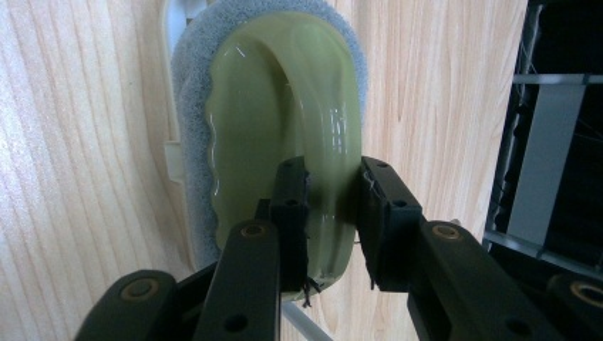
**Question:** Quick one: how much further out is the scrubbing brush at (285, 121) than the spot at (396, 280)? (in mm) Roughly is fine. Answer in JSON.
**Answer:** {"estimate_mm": 21}

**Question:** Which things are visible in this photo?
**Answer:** The photo shows a green-handled item with a blue-grey sponge-like pad, a black gripper, a light wood-grain surface and part of a metal frame.

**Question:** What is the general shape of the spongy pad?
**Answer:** The spongy pad is an elongated oval.

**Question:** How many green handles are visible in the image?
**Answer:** There is one green handle visible.

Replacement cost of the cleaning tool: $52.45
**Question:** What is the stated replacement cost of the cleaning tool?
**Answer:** $52.45

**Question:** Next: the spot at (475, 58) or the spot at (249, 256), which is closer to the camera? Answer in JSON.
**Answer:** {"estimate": "spot at (249, 256)"}

